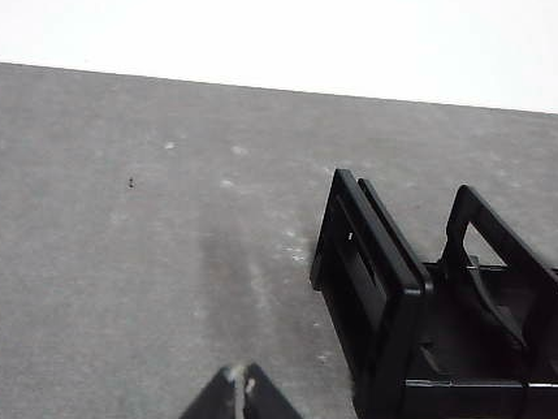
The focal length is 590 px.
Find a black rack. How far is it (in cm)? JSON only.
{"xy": [523, 340], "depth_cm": 29.4}
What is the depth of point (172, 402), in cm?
27.8
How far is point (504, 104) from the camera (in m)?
0.75
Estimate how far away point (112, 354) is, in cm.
30.0
